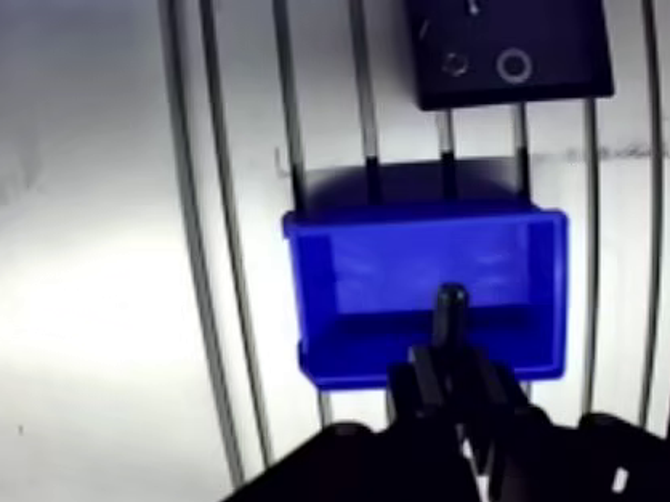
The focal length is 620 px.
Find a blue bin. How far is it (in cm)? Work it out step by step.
Position in the image: (377, 254)
Edge pixels: (297, 300), (566, 286)
Span in the image = √((566 − 297)² + (300 − 286)²) = 269 px
Physical span ≈ 16.7 cm
Distance = focal length × physical span / span in the image = 620 × 16.7 / 269 = 38.5 cm
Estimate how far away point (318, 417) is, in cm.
46.2
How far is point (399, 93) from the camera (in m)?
0.382
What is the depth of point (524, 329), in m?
0.398
